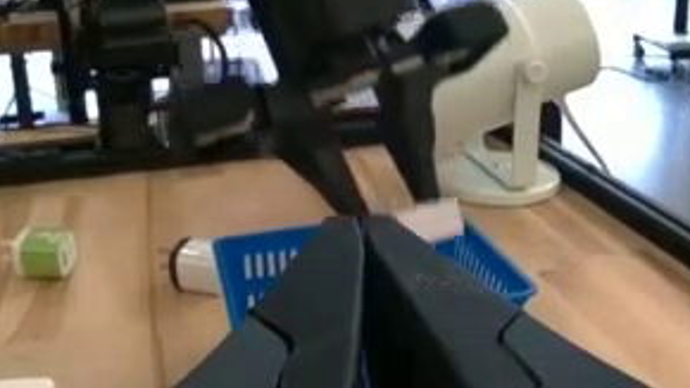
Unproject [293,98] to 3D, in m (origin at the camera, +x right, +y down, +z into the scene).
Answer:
(-0.026, -0.048, 0.381)

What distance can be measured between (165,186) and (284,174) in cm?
10.9

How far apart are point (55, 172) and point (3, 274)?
0.622 ft

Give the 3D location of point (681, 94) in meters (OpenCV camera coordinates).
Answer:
(1.579, -0.477, 3.705)

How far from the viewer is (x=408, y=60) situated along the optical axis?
0.400m

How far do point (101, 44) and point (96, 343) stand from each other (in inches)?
11.73

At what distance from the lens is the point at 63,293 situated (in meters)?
0.524

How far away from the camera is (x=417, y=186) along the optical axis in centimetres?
41.2

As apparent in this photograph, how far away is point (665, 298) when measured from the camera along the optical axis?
1.650 feet

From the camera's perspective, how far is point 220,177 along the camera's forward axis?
71.6cm

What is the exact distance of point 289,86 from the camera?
1.256 feet

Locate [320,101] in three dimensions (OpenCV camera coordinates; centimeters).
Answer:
(-1.3, -4.7, 38.6)

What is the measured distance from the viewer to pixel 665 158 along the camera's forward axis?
297.4 centimetres

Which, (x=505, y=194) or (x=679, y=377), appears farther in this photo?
(x=505, y=194)

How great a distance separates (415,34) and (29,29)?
55.46 inches

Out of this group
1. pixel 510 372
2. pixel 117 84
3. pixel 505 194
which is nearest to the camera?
pixel 510 372

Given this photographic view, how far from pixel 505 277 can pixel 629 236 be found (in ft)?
0.630

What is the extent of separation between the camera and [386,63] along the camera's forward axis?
39.7 centimetres

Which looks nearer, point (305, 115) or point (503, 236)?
point (305, 115)

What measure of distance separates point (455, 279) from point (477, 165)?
59.8cm

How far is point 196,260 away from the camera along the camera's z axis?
1.690ft

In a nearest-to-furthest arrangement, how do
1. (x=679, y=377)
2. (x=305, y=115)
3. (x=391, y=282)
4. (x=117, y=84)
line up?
1. (x=391, y=282)
2. (x=305, y=115)
3. (x=679, y=377)
4. (x=117, y=84)

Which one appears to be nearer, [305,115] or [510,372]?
[510,372]
